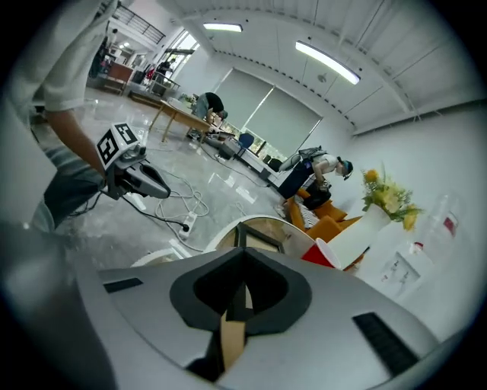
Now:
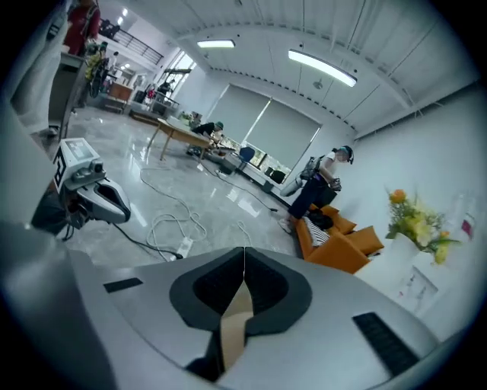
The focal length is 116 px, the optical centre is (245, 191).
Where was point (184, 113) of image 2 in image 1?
[187, 96]
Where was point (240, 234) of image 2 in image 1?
[238, 213]
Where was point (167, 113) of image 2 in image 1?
[166, 95]
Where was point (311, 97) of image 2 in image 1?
[314, 89]
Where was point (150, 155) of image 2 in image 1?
[151, 137]
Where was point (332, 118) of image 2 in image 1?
[333, 112]
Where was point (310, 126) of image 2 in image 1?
[311, 117]
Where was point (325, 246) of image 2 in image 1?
[315, 227]
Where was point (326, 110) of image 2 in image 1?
[328, 104]
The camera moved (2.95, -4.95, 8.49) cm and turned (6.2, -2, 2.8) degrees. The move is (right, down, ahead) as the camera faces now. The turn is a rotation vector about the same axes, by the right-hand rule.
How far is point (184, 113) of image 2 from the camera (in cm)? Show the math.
Same point in image 1: (187, 96)
Lens distortion: too large to triangulate
Depth by eye ≈ 136.4 cm
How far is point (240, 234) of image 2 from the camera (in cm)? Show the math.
Same point in image 1: (238, 213)
Lens distortion: small
Corrected for the turn = (238, 213) rotated by (-6.2, 2, -2.8) degrees = (243, 227)
Disparity in y = 227 - 234 = -7 px, too small to triangulate
Depth by eye ≈ 101.1 cm
